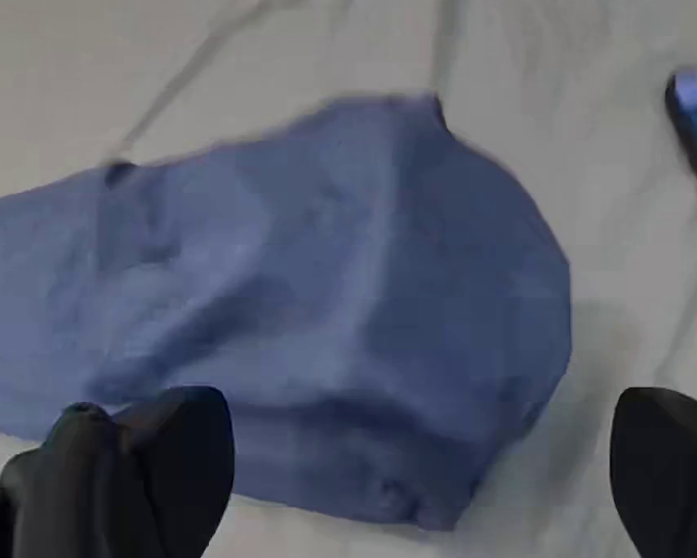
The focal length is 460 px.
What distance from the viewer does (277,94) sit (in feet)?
0.90

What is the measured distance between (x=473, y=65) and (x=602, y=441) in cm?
20.3

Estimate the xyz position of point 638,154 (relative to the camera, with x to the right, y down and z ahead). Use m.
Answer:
(0.139, -0.056, 0.188)

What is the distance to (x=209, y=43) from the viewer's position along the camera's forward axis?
1.048 ft

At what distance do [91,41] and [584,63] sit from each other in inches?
18.39

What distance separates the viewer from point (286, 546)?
0.18 metres

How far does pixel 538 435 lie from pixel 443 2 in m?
0.26

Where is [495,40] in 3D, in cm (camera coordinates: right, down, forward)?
(8.4, -13.7, 23.5)

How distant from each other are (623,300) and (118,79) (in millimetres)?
404

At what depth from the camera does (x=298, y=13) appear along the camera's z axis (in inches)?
11.72

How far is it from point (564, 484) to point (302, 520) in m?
0.11

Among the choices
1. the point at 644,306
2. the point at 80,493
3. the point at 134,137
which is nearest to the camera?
the point at 80,493

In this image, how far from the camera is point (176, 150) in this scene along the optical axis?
0.29 meters

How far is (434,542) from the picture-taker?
166mm

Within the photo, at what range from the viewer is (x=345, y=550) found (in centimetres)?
17.6

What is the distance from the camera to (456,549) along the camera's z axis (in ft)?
0.53

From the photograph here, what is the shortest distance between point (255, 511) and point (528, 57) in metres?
0.27

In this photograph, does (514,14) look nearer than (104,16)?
Yes

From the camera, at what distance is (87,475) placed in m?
0.06

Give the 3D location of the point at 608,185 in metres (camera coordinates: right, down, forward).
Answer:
(0.120, -0.040, 0.189)

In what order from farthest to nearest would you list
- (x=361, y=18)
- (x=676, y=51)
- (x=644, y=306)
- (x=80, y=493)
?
(x=361, y=18) > (x=676, y=51) > (x=644, y=306) > (x=80, y=493)

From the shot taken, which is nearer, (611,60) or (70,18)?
(611,60)

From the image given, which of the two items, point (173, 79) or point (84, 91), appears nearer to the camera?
point (173, 79)
